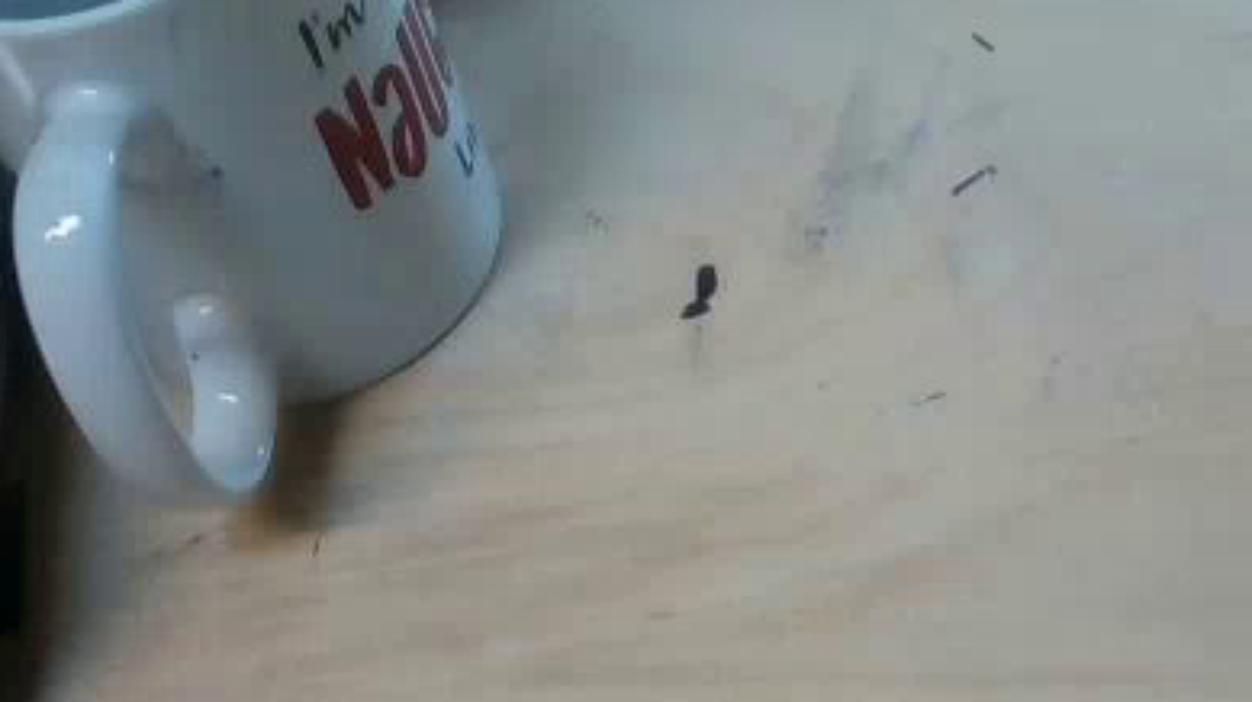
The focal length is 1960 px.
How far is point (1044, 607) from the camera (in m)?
0.321
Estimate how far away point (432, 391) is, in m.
0.374
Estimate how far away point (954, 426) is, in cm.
34.4
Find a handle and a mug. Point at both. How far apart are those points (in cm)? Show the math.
Handle: at (191, 433), depth: about 33.6 cm
Mug: at (181, 30), depth: about 30.4 cm
Offset across the image: about 5.9 cm
Depth offset = 33.6 - 30.4 = 3.2 cm
Distance = sqrt(offset across the image^2 + depth offset^2) = sqrt(5.9^2 + 3.2^2) = 6.7 cm
